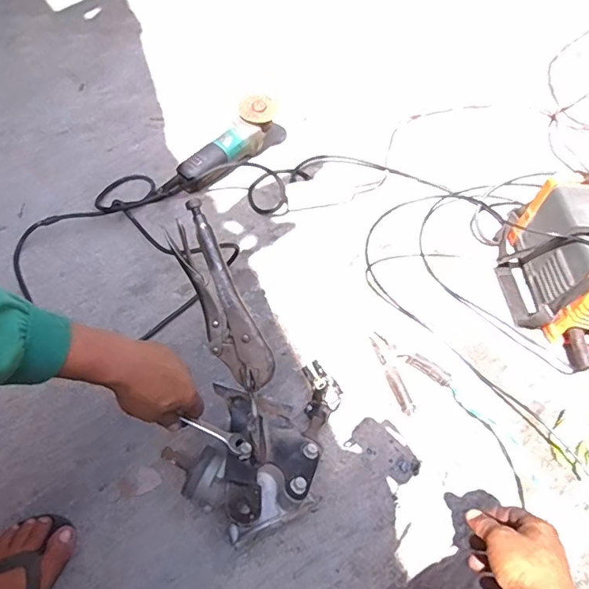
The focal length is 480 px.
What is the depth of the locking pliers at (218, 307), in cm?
52.4
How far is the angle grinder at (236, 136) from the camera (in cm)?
99.9
